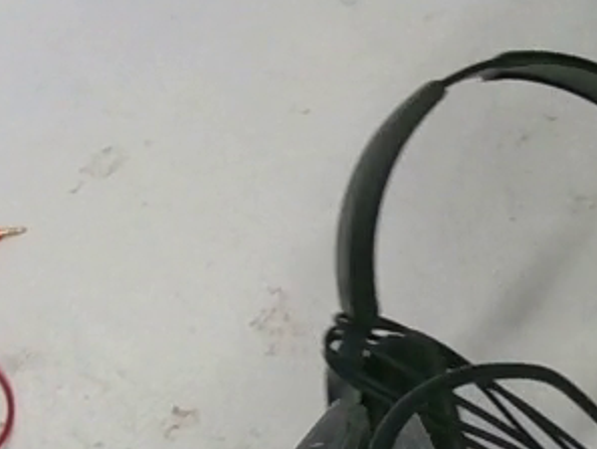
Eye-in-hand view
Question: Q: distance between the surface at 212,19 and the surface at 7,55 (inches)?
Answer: 5.1

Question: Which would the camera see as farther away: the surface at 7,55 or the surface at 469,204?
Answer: surface at 7,55

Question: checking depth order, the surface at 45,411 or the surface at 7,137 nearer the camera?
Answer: surface at 45,411

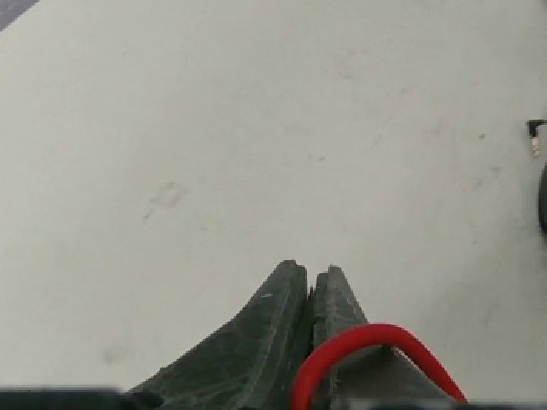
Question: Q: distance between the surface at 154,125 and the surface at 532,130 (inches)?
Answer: 11.8

